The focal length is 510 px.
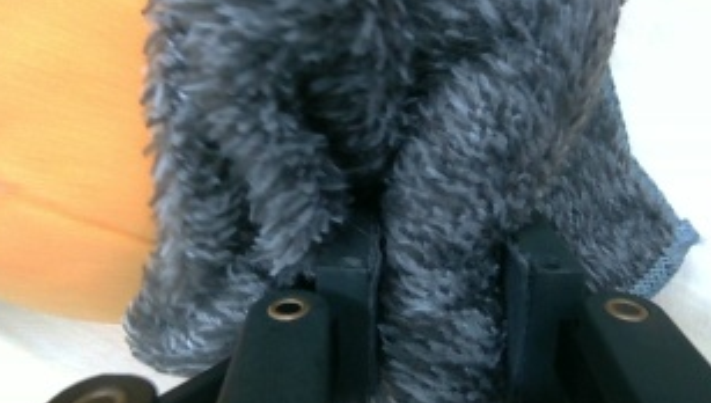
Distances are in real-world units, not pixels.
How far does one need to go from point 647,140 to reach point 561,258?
91 mm

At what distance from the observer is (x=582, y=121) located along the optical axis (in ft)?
0.285

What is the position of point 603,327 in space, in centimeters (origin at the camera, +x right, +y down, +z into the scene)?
(3.2, 1.6, 6.4)

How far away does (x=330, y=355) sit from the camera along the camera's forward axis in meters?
0.063

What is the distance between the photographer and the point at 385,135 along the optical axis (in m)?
0.080

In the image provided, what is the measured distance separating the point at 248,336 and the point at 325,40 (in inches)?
1.64

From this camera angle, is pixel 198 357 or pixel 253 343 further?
pixel 198 357

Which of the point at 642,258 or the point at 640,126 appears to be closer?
the point at 642,258

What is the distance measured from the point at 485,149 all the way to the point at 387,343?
0.034 metres

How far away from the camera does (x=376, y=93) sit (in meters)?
0.077

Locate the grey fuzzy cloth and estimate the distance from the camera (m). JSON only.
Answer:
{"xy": [418, 93], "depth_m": 0.079}

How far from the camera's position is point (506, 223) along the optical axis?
0.081m

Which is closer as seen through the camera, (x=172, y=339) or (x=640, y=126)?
(x=172, y=339)

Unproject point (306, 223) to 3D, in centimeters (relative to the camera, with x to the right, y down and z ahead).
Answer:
(-0.8, 0.3, 8.1)

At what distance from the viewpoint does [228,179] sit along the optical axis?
8.2cm

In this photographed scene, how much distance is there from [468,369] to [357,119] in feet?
0.141

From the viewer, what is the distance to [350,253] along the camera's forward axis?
3.03 inches

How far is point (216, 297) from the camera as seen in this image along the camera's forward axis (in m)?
0.090
